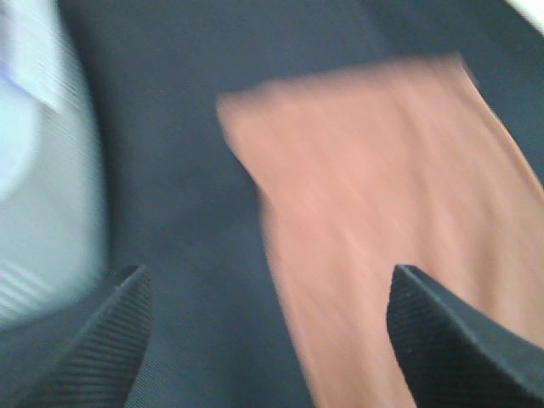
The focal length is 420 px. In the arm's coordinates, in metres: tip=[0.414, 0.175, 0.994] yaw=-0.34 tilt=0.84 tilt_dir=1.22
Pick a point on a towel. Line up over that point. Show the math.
Towel: at (399, 195)
Where the gripper would land: (254, 368)
Offset right in the picture: about 0.157 m
Offset up in the picture: about 0.177 m
Picture right, in the arm's axes = (cos(yaw), sin(yaw)) = (cos(-0.34), sin(-0.34)) = (0.943, -0.333)
Picture up, in the arm's axes = (-sin(yaw), cos(yaw)) = (0.333, 0.943)
Move = offset right * picture right + offset up * picture up = 0.157 * (0.943, -0.333) + 0.177 * (0.333, 0.943) = (0.207, 0.115) m
Goal = tip + move = (0.414, 0.175) + (0.207, 0.115) = (0.621, 0.290) m
Distance to move = sqrt(0.207^2 + 0.115^2) = 0.237 m
Lined up before the move (within 0.02 m)? 0.237 >= 0.02, so no
